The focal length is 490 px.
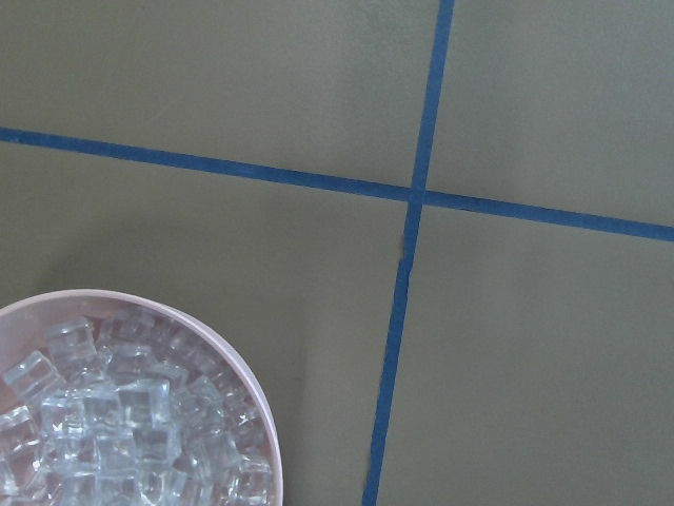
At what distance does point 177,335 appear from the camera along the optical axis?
0.288m

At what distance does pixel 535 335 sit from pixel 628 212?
107 millimetres

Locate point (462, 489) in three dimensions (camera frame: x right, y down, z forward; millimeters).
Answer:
(87, 166, 338)

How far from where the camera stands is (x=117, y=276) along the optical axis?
34.8cm

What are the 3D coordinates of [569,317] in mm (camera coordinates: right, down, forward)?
(160, 46, 338)

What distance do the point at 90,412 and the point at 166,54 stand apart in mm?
245

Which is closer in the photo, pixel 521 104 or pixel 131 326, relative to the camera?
pixel 131 326

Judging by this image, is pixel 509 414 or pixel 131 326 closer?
pixel 131 326

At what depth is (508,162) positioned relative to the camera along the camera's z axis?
0.340 meters

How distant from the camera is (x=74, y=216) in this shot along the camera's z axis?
35.0 centimetres

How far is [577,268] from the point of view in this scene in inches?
13.30

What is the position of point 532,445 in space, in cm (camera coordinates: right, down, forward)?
(13.4, 13.4, 33.7)

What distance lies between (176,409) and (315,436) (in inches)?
4.13

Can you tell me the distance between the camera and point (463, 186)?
341mm

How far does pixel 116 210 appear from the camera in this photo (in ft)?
1.145

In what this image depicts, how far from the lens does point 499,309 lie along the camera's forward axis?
13.35 inches

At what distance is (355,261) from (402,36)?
0.162 m

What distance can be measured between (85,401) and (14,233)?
0.150 m

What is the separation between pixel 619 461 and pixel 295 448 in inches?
8.85

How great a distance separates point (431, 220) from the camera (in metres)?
0.342

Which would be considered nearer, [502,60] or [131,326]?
[131,326]
